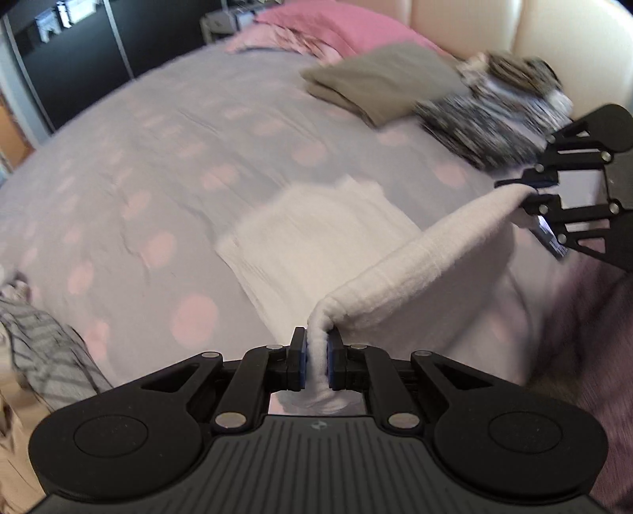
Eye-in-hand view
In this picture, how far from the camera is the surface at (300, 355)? It's about 0.104 meters away.
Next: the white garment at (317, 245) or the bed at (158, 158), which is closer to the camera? The white garment is nearer the lens.
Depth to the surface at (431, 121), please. Its depth is about 0.534 meters.
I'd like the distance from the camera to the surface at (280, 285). It's 0.386 meters away.
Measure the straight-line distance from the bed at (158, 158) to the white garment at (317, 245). Just about 0.465 meters.
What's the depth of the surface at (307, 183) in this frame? 0.496 meters from the camera.
